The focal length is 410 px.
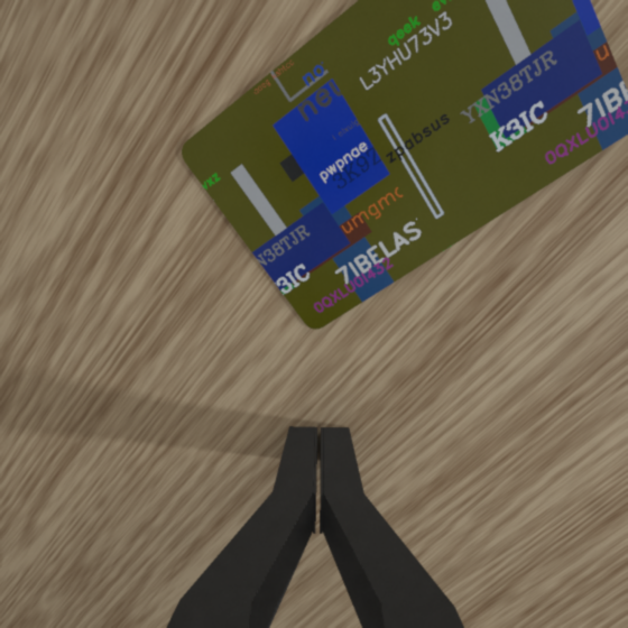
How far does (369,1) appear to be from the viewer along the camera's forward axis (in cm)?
8.3

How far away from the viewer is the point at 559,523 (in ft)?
0.414

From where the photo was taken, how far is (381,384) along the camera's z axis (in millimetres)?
112

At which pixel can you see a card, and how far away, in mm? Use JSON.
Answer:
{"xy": [405, 138], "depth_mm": 91}

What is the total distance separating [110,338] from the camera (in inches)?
4.34

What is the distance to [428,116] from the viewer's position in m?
0.089

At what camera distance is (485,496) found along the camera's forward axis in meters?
0.124

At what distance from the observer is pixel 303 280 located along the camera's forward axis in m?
0.103

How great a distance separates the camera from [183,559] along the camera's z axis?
0.447 feet
